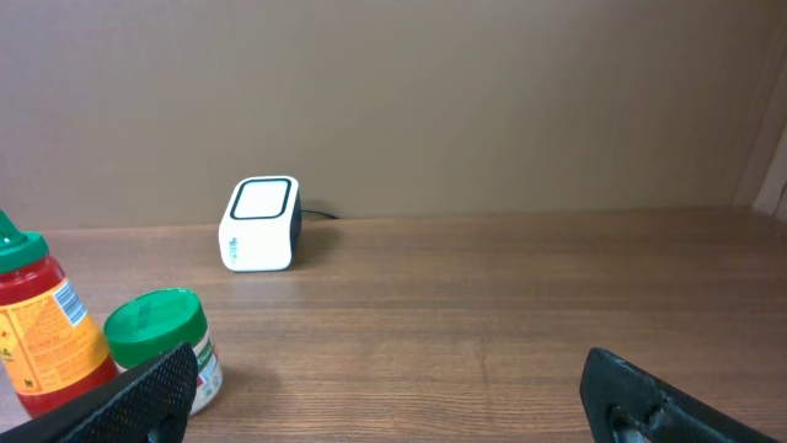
Prompt: When laying out callouts, which side of the sauce bottle at pixel (x=55, y=358), right or left, is nearer the gripper?
Response: right

Prompt: If the gripper needs to reach the sauce bottle at pixel (x=55, y=358), does it go left or right from the camera's viewpoint?
Response: left

